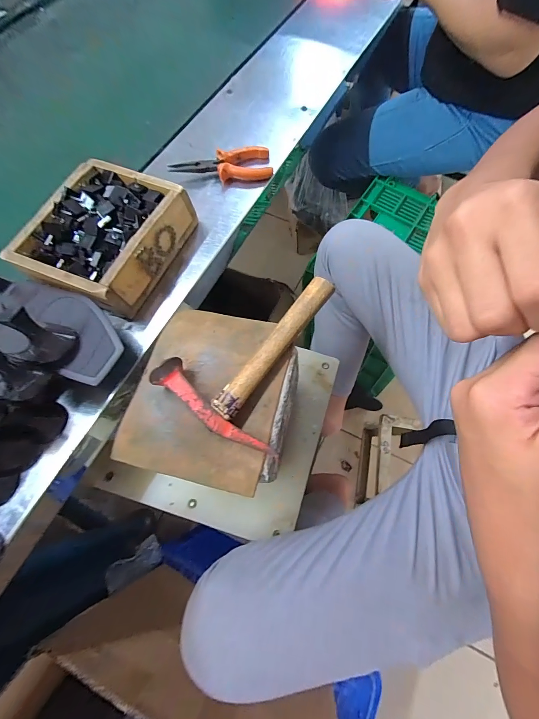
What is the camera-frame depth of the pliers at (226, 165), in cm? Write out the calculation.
Edge pixels: (167, 167), (268, 163)
Physical size across the line of sight ≈ 16.2 cm
Size in the image = √((268 − 167)² + (167 − 163)²) = 101 px
Focal length ≈ 310 px
Depth = focal length × physical size / size in the image = 310 × 16.2 / 101 = 49.7 cm
